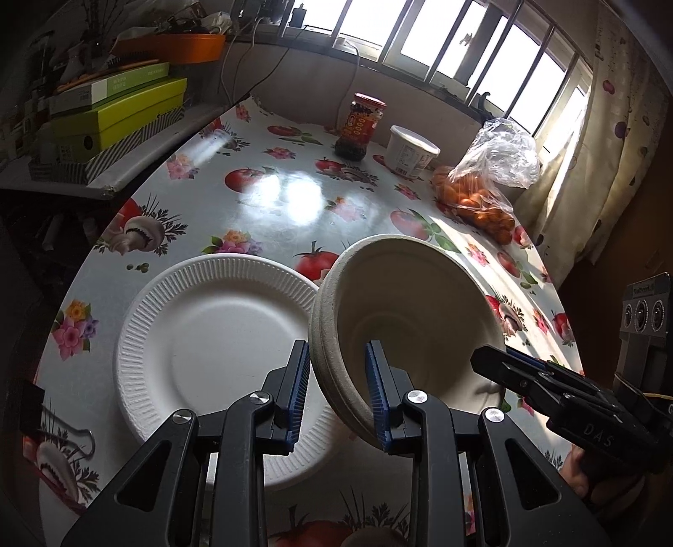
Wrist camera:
Question: Depth estimate for the spot at pixel 402,284, please. (Unit: centimeters) A rough figure will do.
Answer: 17

Question: From this vantage point, how far off is the spot at pixel 444,85? (Unit: centimeters) A rough figure will do.
Answer: 55

Question: Give me the difference in range between the spot at pixel 223,99 and the spot at pixel 343,208, the first being farther. (Unit: centimeters) A rough figure will do.
Answer: 19

Question: Estimate the distance from the camera to the spot at pixel 359,471. (Unit: centimeters) A rough figure will do.
Answer: 15

